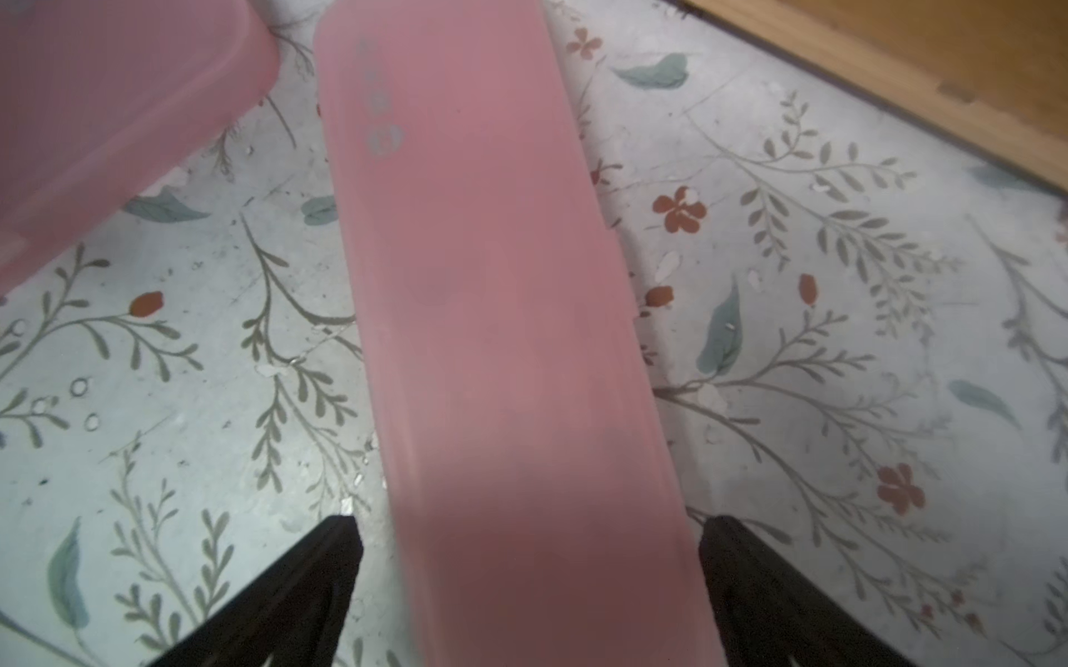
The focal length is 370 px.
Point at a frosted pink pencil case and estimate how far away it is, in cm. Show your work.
Location: (550, 566)
Edges: (367, 373), (634, 306)
Span in the image = √((634 - 367)² + (373 - 306)²) = 275 px
Physical span ≈ 8.9 cm
Distance from the camera = focal length · physical span / span in the image = 370 · 8.9 / 275 = 12.0 cm
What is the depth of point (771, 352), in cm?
12.3
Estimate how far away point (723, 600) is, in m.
0.09
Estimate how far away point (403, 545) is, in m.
0.11
